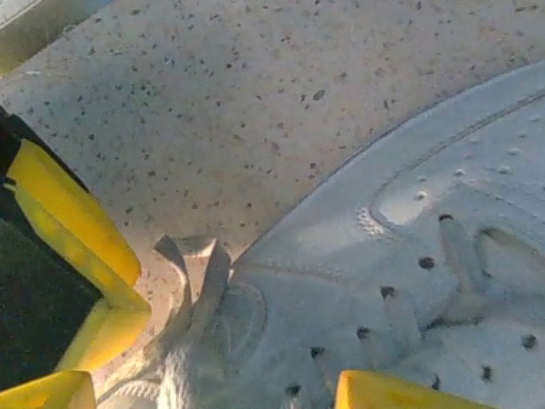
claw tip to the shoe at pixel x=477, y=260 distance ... 0.086 meters
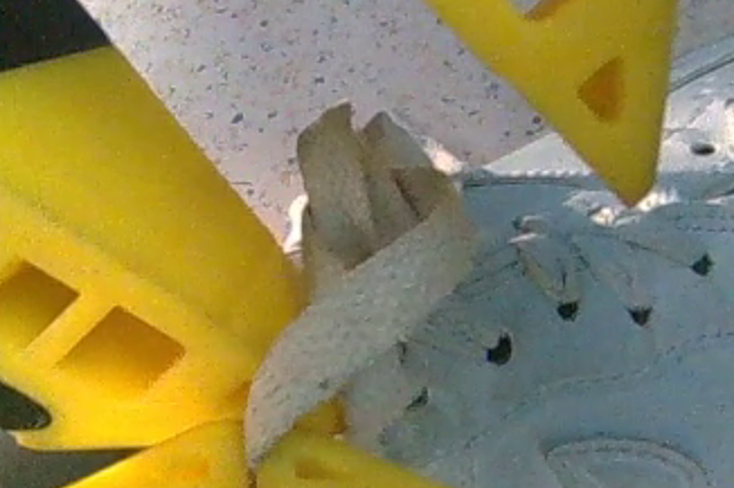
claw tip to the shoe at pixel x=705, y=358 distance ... 0.078 meters
